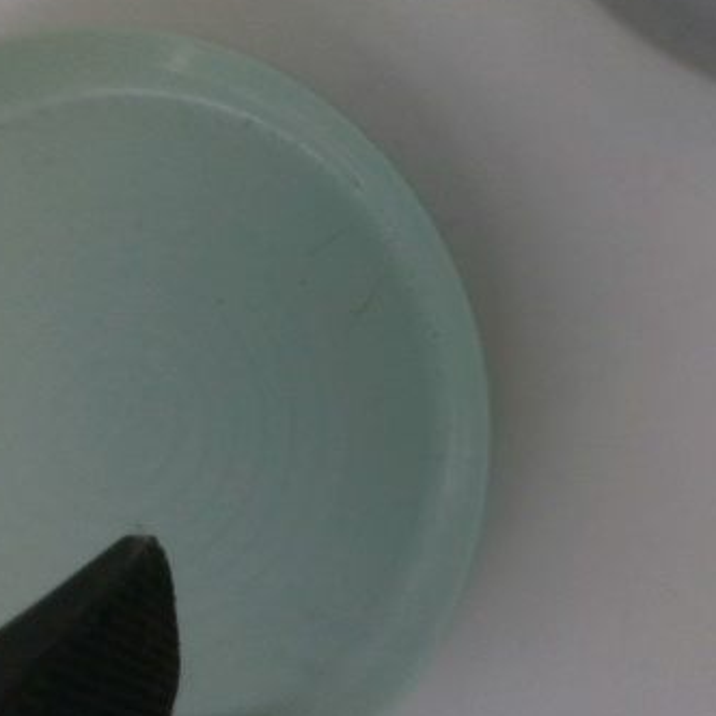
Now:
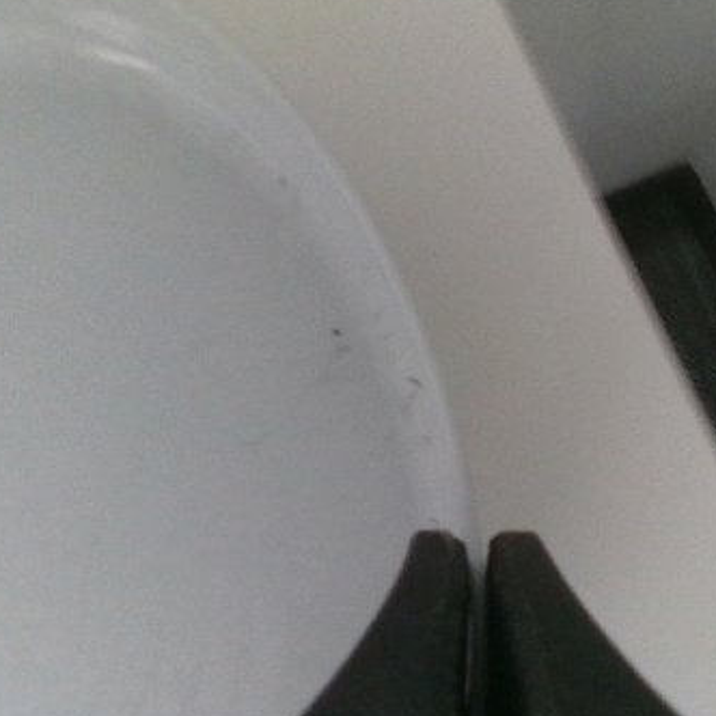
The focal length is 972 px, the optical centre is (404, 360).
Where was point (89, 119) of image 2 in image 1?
out of view
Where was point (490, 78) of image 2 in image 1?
out of view
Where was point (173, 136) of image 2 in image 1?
out of view
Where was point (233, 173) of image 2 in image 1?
out of view
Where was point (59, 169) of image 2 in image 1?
out of view
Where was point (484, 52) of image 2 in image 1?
out of view
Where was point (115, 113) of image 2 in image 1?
out of view
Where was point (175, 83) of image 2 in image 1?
out of view
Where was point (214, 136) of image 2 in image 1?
out of view
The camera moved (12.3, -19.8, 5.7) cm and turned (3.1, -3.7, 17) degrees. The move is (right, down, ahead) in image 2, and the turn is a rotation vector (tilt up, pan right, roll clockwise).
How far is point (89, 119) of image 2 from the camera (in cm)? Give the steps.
Match in image 1: out of view, so can't triangulate
Depth ≈ 16.9 cm
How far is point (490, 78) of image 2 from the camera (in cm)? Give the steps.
Match in image 1: out of view, so can't triangulate
Depth ≈ 16.7 cm
